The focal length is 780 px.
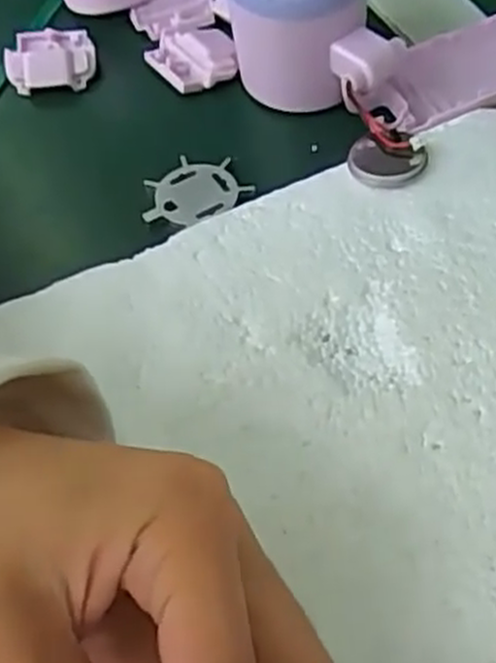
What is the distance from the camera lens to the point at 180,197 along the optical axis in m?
0.324

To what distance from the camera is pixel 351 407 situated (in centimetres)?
24.8

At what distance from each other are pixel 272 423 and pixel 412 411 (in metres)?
0.045

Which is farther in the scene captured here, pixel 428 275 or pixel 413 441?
pixel 428 275

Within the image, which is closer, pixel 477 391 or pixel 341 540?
pixel 341 540

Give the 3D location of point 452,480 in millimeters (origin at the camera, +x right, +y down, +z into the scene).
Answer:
(63, 46, 229)

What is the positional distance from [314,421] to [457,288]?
7.2 centimetres

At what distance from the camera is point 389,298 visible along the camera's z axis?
27.1cm

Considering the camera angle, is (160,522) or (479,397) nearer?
(160,522)

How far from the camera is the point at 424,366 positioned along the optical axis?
25.4cm

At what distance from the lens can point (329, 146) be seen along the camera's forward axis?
33.0cm

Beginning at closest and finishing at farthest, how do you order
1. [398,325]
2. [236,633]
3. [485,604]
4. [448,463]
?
[236,633] < [485,604] < [448,463] < [398,325]

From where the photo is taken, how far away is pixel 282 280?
0.281m

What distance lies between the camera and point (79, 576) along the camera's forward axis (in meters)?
0.166

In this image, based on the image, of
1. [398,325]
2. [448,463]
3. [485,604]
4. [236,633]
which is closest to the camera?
[236,633]

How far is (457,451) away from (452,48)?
19.3 cm

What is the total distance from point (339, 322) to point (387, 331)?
1.7cm

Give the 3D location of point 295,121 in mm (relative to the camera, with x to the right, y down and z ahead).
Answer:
(22, -89, 347)

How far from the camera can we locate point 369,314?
27.1 centimetres

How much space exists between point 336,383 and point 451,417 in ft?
0.131

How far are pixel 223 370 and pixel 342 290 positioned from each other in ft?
0.168

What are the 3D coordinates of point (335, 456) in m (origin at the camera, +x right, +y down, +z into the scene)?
(0.028, 0.039, 0.239)

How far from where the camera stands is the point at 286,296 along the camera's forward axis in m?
0.276
